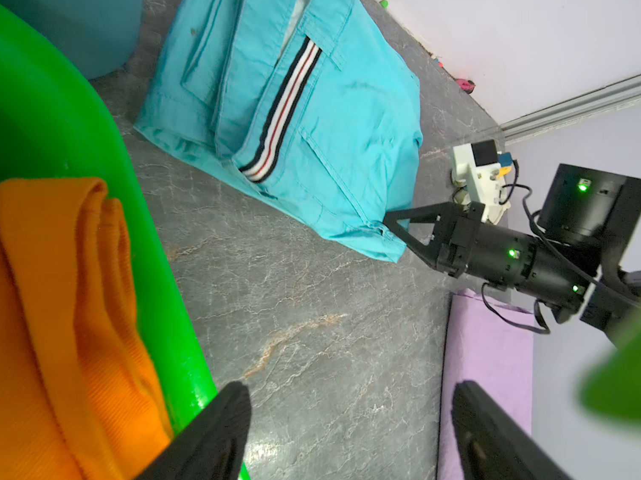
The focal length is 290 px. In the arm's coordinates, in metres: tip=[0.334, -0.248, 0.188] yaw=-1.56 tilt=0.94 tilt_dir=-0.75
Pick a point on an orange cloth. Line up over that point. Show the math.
Orange cloth: pixel (53, 415)
Spot straight below the gripper: (346, 395)
Offset right in the image ≈ -0.071 m
Offset up in the image ≈ -0.005 m
Image right, in the arm's axes = (cos(yaw), sin(yaw)) = (cos(-1.56), sin(-1.56)) = (0.011, -1.000)
Image up, in the arm's axes = (-sin(yaw), cos(yaw)) = (1.000, 0.011)
Move = offset right × image right + offset up × image up = -0.071 × (0.011, -1.000) + (-0.005) × (1.000, 0.011) = (-0.006, 0.071) m
Goal = tip + move = (0.334, -0.248) + (-0.006, 0.071) = (0.328, -0.177) m
Length of the move = √((-0.006)² + 0.071²) = 0.071 m
Lined up to begin with (within 0.02 m)? 0.071 ≥ 0.02, so no
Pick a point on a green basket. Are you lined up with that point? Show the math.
Green basket: pixel (33, 113)
Spot straight below the gripper: (346, 395)
Offset right in the image ≈ -0.089 m
Offset up in the image ≈ 0.096 m
Image right, in the arm's axes = (cos(yaw), sin(yaw)) = (cos(-1.56), sin(-1.56)) = (0.011, -1.000)
Image up, in the arm's axes = (-sin(yaw), cos(yaw)) = (1.000, 0.011)
Move = offset right × image right + offset up × image up = -0.089 × (0.011, -1.000) + 0.096 × (1.000, 0.011) = (0.095, 0.090) m
Goal = tip + move = (0.334, -0.248) + (0.095, 0.090) = (0.429, -0.158) m
Length of the move = √(0.095² + 0.090²) = 0.131 m
Lined up (within 0.02 m)? 0.131 ≥ 0.02, so no
